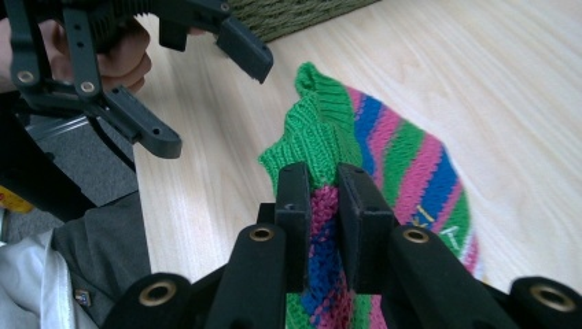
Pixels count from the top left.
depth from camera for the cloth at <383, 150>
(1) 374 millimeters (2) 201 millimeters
2
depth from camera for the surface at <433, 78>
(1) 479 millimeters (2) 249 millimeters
2
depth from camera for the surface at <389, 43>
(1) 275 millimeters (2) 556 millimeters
1
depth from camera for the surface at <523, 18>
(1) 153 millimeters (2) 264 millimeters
2
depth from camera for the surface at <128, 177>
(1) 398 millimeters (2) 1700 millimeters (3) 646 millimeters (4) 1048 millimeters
4
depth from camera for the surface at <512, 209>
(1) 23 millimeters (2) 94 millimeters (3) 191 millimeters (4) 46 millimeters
3
